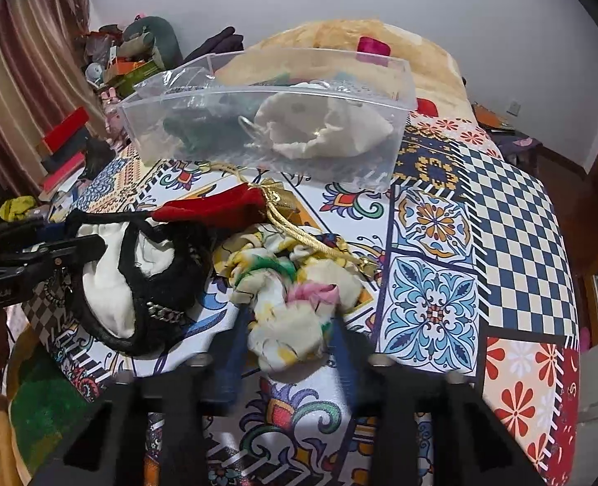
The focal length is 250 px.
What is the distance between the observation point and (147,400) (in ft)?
0.189

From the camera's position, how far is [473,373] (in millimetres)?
102

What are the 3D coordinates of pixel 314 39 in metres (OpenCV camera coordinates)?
(0.050, -0.545, 0.521)

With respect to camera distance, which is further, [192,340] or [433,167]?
[433,167]

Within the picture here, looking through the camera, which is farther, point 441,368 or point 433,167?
point 433,167

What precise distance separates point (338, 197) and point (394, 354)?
0.112 metres

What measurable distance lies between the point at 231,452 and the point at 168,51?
1929mm

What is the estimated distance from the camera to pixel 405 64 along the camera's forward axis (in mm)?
195

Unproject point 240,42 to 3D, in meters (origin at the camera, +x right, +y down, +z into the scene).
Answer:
(-0.214, -0.779, 0.740)

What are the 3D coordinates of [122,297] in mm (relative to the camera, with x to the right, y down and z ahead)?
(-98, 30, 115)

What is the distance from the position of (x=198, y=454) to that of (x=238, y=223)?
110mm

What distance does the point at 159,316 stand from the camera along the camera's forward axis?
0.375 feet

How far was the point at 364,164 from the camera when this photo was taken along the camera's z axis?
0.164 meters

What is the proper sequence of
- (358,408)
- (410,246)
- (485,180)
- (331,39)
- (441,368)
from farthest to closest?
(331,39)
(485,180)
(410,246)
(441,368)
(358,408)

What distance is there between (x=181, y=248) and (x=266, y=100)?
0.106m

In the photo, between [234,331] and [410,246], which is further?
[410,246]

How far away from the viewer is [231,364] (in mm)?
78

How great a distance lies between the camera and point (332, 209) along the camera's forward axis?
17.3 centimetres

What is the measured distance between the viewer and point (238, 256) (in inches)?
4.74

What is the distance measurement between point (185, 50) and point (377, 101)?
6.201 ft

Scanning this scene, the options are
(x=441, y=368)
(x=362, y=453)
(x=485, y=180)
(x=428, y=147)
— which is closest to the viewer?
(x=362, y=453)

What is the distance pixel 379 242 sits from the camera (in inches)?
6.07

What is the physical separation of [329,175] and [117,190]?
21.4 centimetres
